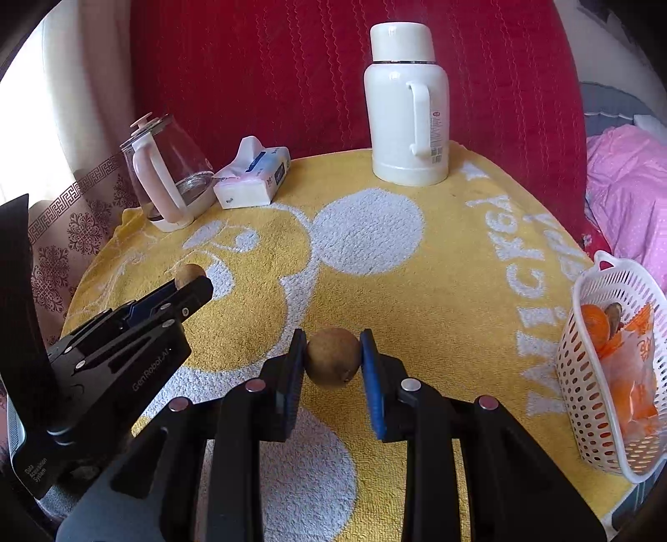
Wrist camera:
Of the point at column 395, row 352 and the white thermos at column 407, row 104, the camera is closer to the point at column 395, row 352.
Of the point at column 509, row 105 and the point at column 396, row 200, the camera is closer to the point at column 396, row 200.
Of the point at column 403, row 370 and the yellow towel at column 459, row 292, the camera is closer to the point at column 403, row 370.
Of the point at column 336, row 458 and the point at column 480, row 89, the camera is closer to the point at column 336, row 458.
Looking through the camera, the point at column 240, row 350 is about 8 inches away.
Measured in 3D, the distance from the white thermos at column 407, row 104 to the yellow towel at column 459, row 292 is 9 inches.
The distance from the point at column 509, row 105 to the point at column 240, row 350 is 38 inches.
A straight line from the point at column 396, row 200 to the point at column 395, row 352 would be 8 inches long.
